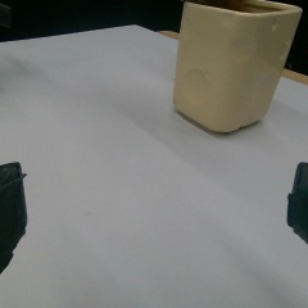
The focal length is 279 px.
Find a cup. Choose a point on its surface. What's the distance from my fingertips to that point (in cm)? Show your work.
Where the fingertips would meet: at (154, 175), depth ≈ 11.2 cm
Cup: at (234, 60), depth ≈ 22.6 cm
Forward = object depth - fingertip depth = 22.6 - 11.2 = 11.4 cm
Right of the fingertips ≈ 7.4 cm
Down from the fingertips ≈ -8.5 cm
Distance = sqrt(forward^2 + right^2 + down^2) = sqrt(11.4^2 + 7.4^2 + (-8.5)^2) = 16.0 cm
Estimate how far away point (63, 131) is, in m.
0.274
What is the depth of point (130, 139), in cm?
26.6
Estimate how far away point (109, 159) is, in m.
0.241
